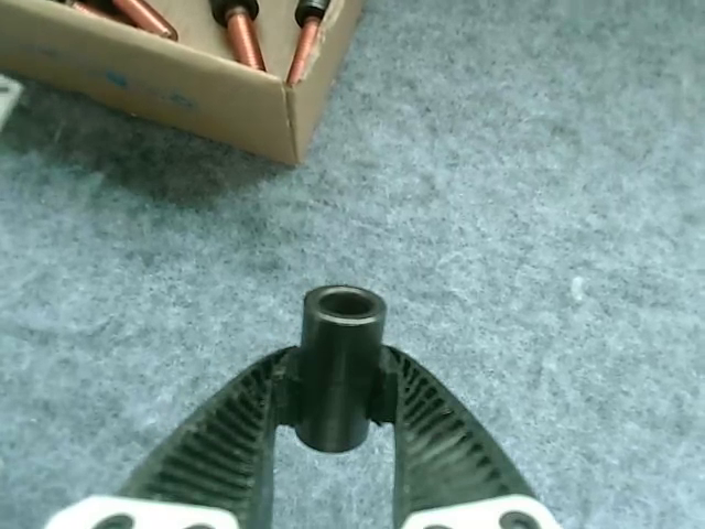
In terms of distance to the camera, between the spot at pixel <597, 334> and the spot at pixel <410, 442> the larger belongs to the spot at pixel <597, 334>.
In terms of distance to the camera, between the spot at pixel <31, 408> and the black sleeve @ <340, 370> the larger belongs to the spot at pixel <31, 408>.
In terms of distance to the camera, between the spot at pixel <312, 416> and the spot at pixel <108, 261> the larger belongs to the spot at pixel <108, 261>.
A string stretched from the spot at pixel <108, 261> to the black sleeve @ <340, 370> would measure 11.0 centimetres.
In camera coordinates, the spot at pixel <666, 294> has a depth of 18.5 centimetres.
